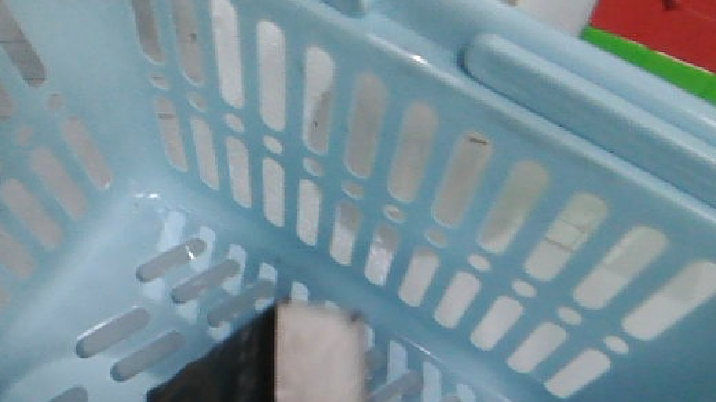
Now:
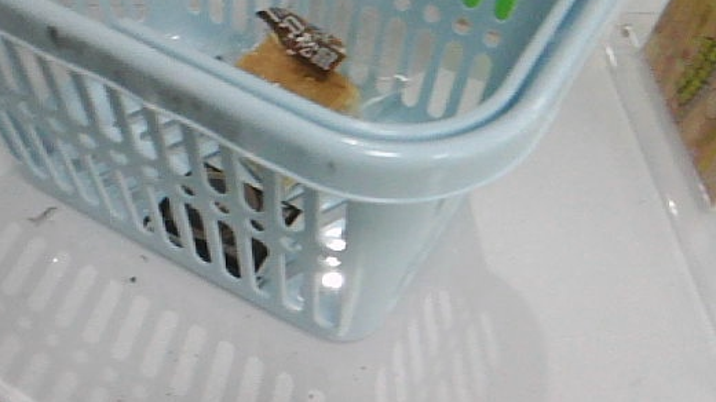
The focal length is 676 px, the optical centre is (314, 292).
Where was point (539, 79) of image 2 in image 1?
out of view
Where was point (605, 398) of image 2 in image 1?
out of view
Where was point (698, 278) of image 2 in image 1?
out of view
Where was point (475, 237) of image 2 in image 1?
out of view
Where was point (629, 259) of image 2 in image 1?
out of view
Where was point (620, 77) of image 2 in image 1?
out of view
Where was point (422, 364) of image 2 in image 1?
out of view
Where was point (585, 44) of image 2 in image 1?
out of view
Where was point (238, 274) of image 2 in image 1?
out of view
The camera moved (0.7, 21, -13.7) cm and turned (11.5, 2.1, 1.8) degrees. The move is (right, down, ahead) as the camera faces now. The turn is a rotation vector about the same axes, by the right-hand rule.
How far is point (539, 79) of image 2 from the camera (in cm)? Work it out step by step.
In image 1: out of view, so can't triangulate
Depth ≈ 22.5 cm
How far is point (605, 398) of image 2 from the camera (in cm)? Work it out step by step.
In image 1: out of view, so can't triangulate
Depth ≈ 37.1 cm
